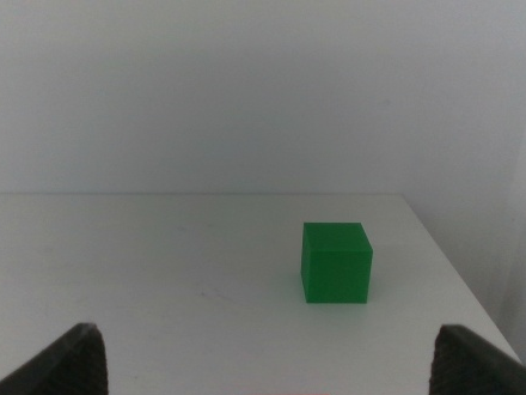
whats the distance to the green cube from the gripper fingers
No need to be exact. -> 323 mm
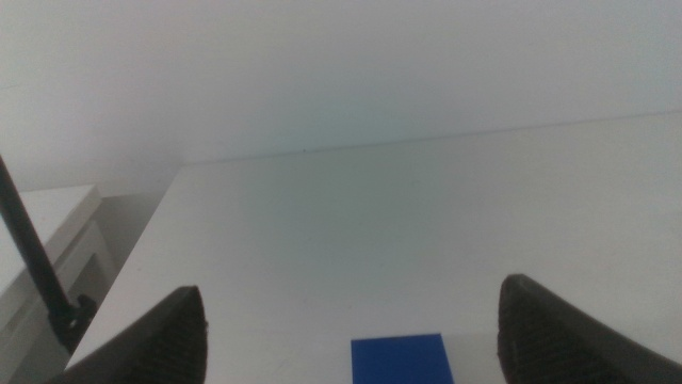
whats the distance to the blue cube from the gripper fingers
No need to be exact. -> 152 mm
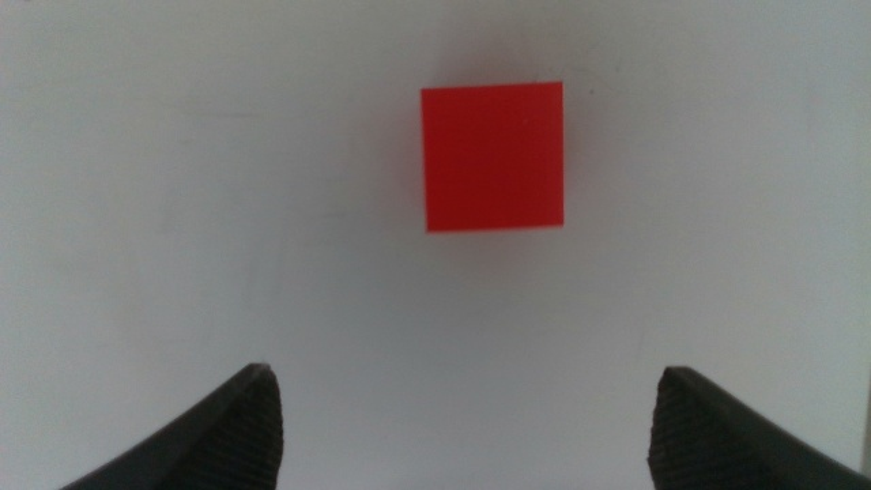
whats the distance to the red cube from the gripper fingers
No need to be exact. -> 110 mm
